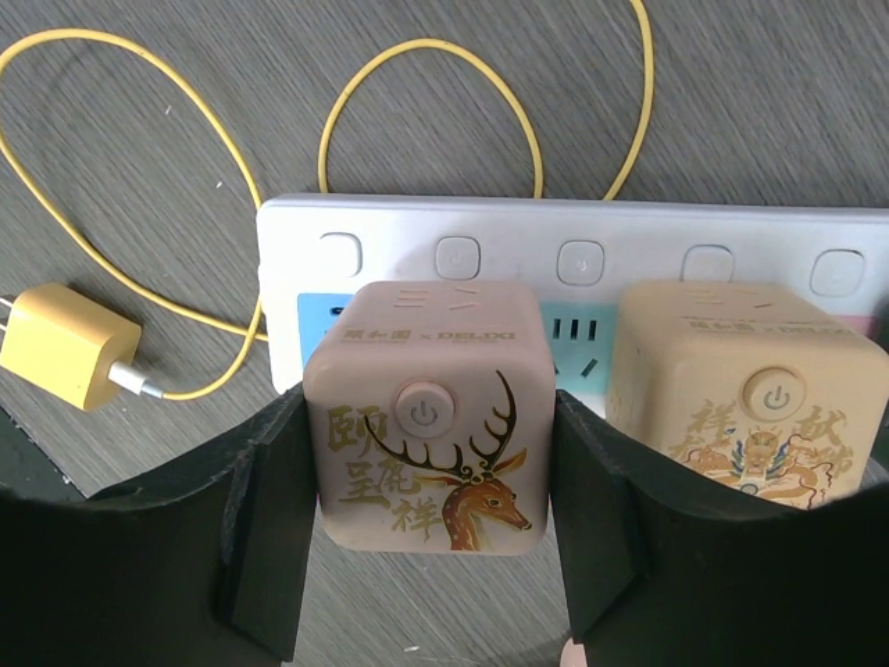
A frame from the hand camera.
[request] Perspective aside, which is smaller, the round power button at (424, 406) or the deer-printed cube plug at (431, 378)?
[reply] The round power button.
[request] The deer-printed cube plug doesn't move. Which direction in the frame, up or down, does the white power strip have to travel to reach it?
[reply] Down.
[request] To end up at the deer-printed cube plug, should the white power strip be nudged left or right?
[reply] Left.
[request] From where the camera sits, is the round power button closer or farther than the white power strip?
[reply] Closer.
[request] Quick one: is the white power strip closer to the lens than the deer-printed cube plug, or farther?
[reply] Farther.
